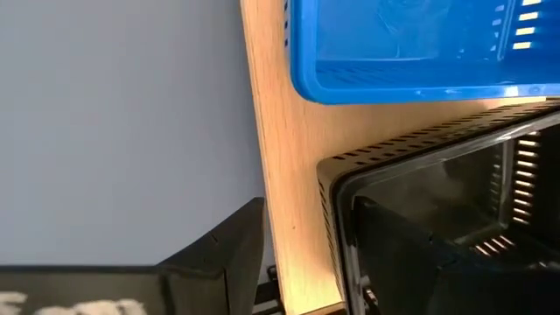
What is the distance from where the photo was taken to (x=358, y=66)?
0.463 ft

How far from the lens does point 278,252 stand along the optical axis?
16.8 centimetres

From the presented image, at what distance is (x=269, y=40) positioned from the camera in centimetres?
13.3

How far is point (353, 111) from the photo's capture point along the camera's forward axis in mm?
153

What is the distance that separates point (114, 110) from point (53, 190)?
5.9 centimetres

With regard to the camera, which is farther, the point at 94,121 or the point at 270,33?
the point at 94,121

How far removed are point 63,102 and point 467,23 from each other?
228 millimetres

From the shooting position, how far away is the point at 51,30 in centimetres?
14.5

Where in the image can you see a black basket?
[437,176]

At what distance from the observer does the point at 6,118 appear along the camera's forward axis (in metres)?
0.149

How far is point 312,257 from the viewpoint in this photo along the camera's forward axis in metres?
0.172

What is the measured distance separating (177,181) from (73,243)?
73 mm

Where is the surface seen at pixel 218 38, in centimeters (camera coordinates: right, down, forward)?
(-3.7, -7.1, 16.8)

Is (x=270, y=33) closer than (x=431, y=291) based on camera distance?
No

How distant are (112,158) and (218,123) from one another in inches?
2.60

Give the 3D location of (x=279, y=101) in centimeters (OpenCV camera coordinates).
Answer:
(-0.1, -2.8, 14.2)

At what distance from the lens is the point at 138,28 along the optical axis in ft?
0.510

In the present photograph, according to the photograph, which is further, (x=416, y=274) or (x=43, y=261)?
(x=43, y=261)
